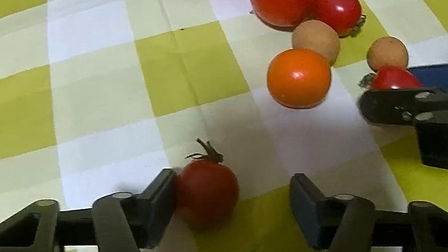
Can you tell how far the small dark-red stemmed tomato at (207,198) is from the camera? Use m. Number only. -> 0.144
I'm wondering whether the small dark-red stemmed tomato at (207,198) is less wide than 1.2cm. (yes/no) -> No.
